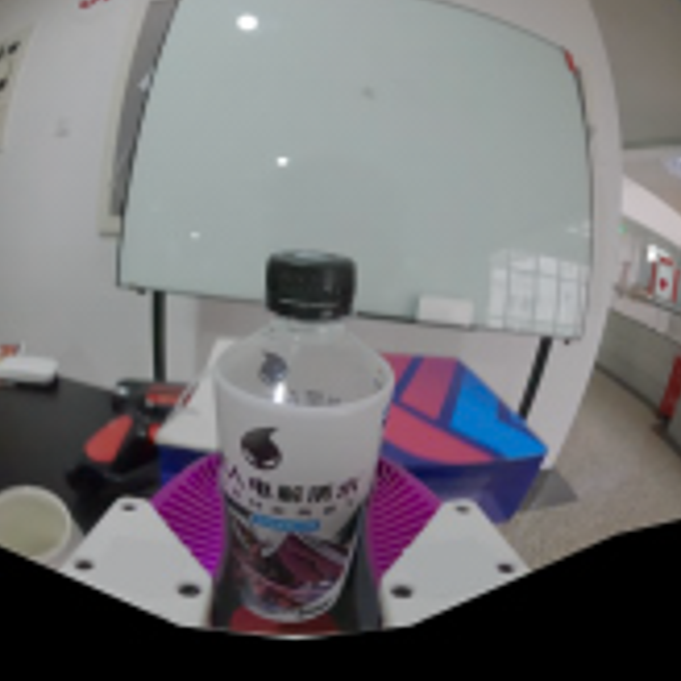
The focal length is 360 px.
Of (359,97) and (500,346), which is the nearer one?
(359,97)

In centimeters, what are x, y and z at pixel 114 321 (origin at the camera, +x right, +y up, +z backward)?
(-88.6, 6.0, -123.4)

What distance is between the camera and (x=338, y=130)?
70.8 centimetres

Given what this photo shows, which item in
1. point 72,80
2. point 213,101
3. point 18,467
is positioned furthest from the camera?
point 72,80

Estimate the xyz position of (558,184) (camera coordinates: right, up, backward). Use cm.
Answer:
(59.7, 39.0, -76.8)

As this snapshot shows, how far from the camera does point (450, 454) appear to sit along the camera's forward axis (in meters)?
0.345

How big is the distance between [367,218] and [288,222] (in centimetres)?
17.2

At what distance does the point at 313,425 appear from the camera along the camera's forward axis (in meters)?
0.096

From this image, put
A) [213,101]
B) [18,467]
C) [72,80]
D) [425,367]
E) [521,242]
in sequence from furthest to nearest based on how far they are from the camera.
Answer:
[72,80] > [521,242] > [213,101] > [425,367] > [18,467]

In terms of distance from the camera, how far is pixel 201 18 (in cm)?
60.5

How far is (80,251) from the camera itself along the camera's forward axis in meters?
1.133

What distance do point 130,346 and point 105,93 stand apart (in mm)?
1046

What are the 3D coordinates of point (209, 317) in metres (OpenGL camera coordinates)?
(-0.455, 0.077, -1.214)

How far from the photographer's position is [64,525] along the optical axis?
0.661 ft

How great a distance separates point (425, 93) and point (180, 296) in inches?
39.97

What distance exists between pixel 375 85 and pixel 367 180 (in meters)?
0.245

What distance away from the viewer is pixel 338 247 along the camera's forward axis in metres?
0.767

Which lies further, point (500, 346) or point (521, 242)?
point (500, 346)

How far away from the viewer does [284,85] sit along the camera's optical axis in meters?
0.673

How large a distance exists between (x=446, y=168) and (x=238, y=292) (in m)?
0.556

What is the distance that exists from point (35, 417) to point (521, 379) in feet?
5.085

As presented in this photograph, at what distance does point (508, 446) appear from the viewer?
360 mm

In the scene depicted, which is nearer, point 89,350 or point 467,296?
point 467,296
